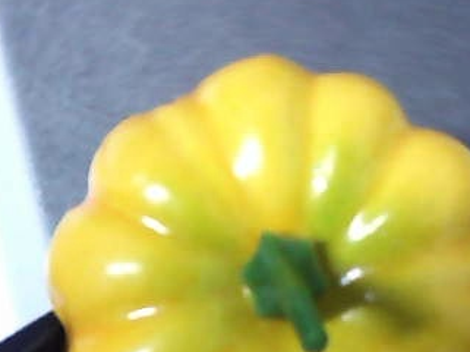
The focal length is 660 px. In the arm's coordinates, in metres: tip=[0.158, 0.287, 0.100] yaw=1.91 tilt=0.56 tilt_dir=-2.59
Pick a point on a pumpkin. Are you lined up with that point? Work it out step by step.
Pumpkin: at (286, 286)
Going straight down, the gripper lands at: (287, 325)
Gap right in the picture ≈ 0.005 m
Gap up in the picture ≈ 0.007 m
Picture right, in the arm's axes = (cos(yaw), sin(yaw)) = (cos(1.91), sin(1.91)) = (-0.333, 0.943)
Picture up, in the arm's axes = (-sin(yaw), cos(yaw)) = (-0.943, -0.333)
Move = gap right × picture right + gap up × picture up = 0.005 × (-0.333, 0.943) + 0.007 × (-0.943, -0.333) = (-0.008, 0.002) m
New position = tip + move = (0.158, 0.287) + (-0.008, 0.002) = (0.150, 0.289) m
Distance to move = √((-0.008)² + 0.002²) = 0.008 m
Lined up (within 0.02 m)? 0.008 < 0.02, so yes
